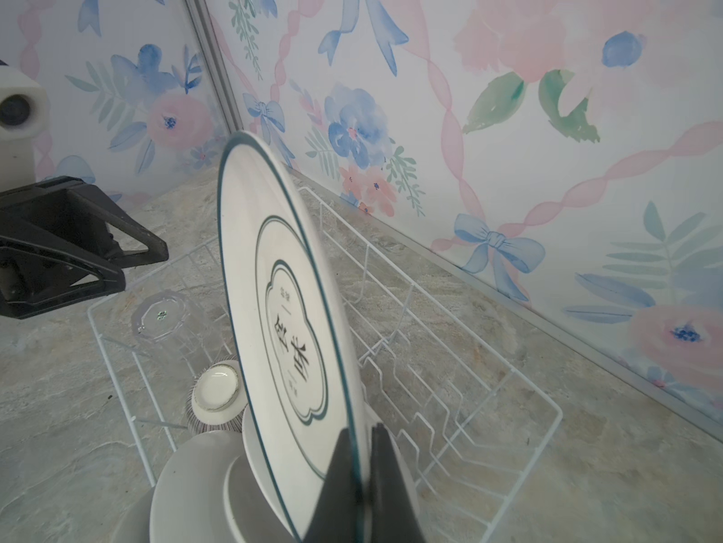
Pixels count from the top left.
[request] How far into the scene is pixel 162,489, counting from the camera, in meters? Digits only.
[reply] 0.227
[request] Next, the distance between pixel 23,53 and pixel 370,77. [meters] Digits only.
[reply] 0.544
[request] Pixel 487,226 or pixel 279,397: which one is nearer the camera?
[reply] pixel 279,397
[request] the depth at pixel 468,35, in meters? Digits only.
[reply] 0.352
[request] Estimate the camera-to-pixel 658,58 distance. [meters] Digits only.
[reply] 0.269
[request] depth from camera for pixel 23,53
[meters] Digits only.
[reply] 0.477
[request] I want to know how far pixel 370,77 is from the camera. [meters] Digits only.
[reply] 0.466
